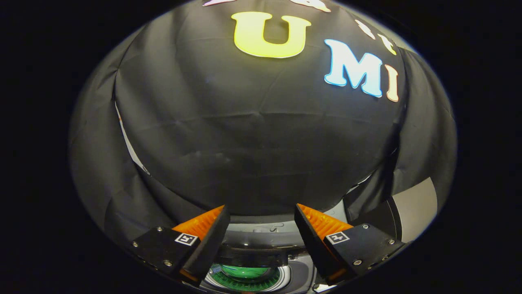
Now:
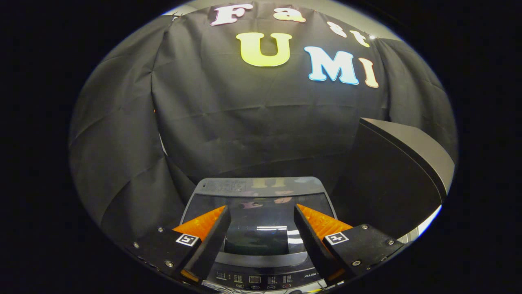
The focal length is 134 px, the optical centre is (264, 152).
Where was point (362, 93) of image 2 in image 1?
[381, 107]
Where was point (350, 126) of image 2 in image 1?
[359, 145]
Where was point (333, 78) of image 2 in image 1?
[355, 85]
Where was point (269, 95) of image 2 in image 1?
[267, 99]
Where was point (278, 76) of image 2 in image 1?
[284, 72]
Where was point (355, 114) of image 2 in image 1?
[367, 131]
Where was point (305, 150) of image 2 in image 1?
[301, 166]
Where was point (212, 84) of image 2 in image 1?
[188, 81]
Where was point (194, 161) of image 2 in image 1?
[172, 175]
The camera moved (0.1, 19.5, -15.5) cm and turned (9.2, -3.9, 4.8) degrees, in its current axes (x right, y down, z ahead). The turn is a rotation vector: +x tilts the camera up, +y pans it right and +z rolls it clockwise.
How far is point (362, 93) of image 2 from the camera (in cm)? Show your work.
Match in image 1: (381, 107)
Lens distortion: too large to triangulate
Depth by eye ≈ 64.2 cm
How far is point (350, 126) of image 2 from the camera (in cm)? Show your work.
Match in image 1: (359, 145)
Lens distortion: too large to triangulate
Depth by eye ≈ 75.9 cm
